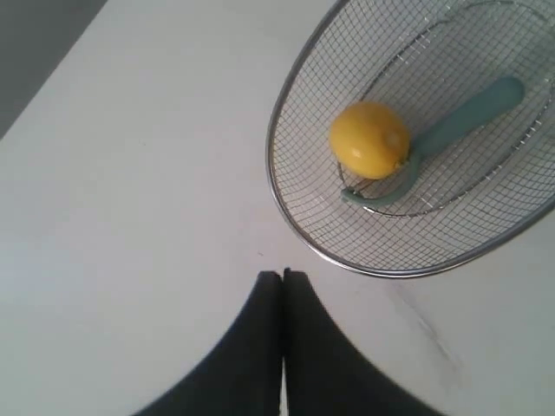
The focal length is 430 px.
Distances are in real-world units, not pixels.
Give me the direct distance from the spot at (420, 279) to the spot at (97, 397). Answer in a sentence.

I'd say 32.1 centimetres.

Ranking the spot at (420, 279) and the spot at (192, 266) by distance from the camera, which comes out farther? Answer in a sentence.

I think the spot at (192, 266).

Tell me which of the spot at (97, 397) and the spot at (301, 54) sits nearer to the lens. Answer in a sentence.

The spot at (301, 54) sits closer.

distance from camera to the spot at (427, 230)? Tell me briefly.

Maybe 35.2 centimetres.

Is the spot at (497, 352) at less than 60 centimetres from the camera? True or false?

True

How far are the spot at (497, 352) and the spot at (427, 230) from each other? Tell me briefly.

Approximately 10.2 centimetres.

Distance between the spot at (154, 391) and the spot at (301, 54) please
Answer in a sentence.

They're about 32.7 centimetres apart.

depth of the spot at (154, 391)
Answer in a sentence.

The depth is 39.7 centimetres.

